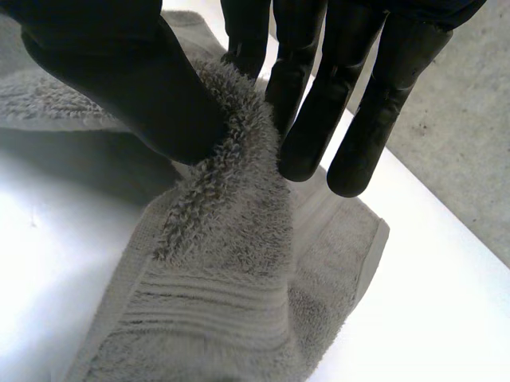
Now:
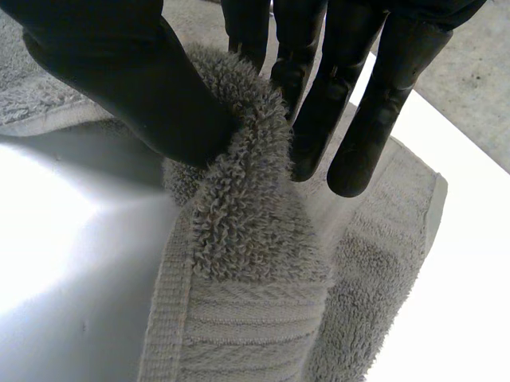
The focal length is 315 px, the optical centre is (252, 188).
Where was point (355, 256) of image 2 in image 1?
[293, 305]
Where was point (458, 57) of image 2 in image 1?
[408, 108]
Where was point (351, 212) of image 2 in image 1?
[294, 262]
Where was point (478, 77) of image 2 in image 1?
[425, 126]
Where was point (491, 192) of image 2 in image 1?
[431, 233]
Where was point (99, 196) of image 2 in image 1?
[68, 258]
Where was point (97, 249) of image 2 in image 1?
[64, 308]
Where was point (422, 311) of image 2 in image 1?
[350, 351]
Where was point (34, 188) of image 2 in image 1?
[11, 254]
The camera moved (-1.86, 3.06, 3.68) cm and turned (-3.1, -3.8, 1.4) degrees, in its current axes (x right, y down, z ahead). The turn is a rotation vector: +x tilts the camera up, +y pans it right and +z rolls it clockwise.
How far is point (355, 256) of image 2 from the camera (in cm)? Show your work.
Same point in image 1: (293, 305)
Lens distortion: small
Without the rotation = (293, 305) rotated by (3.1, 3.8, -1.4) degrees = (316, 286)
Disparity in x = 316 - 355 = -39 px
Pixels from centre = 316 - 252 = 64 px
Depth = (focal length · move right - pixels from centre · move ahead) / disparity = (315 · (-1.86) - 64 · 3.68) / (-39) = (-585.9 - 235.52) / (-39) = -821.42 / (-39) = 21.1 cm
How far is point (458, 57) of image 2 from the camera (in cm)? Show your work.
Same point in image 1: (408, 108)
Lens distortion: small
Without the rotation = (408, 108) rotated by (3.1, 3.8, -1.4) degrees = (435, 82)
Disparity in y = 82 - 57 = 25 px
Pixels from centre = 82 - 188 = -106 px
Depth = (focal length · move down - pixels from centre · move ahead) / disparity = (315 · 3.06 - (-106) · 3.68) / 25 = (963.9 - (-390.08)) / 25 = 1353.98 / 25 = 54.2 cm
